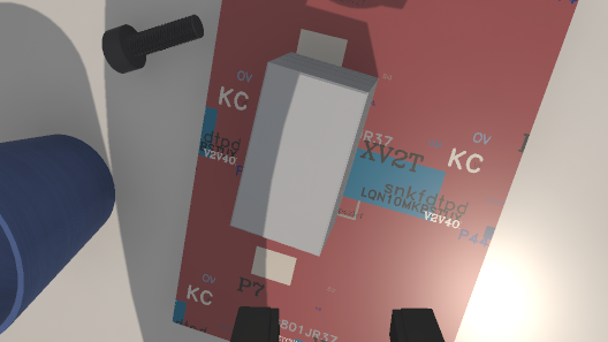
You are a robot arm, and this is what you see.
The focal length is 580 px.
### Between the cup @ (x=35, y=215) and the surface at (x=420, y=168), how far is it (millimeters)?
179 mm

### Roughly how far is the box @ (x=302, y=150) from the book @ (x=410, y=159) in the actual scene (millimeters)?
62 mm

### How far is the book @ (x=410, y=159) from me, looking through this camera (millimeters)?
279 mm

### Compute the norm of the vector from the bolt @ (x=135, y=44) to the surface at (x=97, y=305). Give it in millimeters.
173 mm

### In the actual world, the surface at (x=555, y=230) is how far from the surface at (x=268, y=91) (millimeters)?
158 mm

### Say whether the cup @ (x=35, y=215) is located less than 500 mm from the camera that shot this. (Y/N)
Y

### Depth ordering question: the bolt @ (x=135, y=44) in front of the surface at (x=268, y=91) relative to the camera? (Y/N)
N

